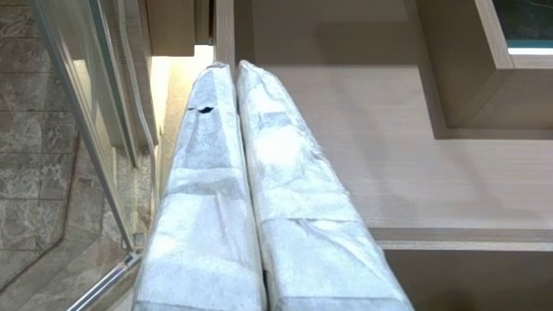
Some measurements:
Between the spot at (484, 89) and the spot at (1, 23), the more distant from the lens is the spot at (1, 23).
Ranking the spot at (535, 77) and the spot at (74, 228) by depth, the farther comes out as the spot at (74, 228).
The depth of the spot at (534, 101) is 58.4 centimeters.
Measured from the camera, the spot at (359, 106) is 63.0 centimeters away.
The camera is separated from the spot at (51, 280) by 69.4 centimeters.
